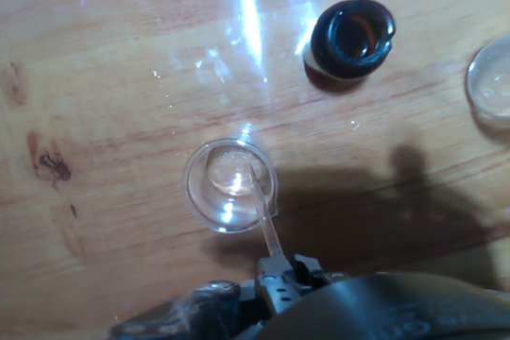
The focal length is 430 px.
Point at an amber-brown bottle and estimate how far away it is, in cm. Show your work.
Location: (347, 50)
Endpoints: (317, 23), (388, 54)
Apparent size = √((388 - 317)² + (54 - 23)²) = 77 px
Real size ≈ 5.2 cm
Distance from the camera = focal length × real size / apparent size = 430 × 5.2 / 77 = 29.0 cm
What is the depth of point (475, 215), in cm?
38.5
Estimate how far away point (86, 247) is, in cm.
43.3
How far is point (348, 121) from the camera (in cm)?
38.3
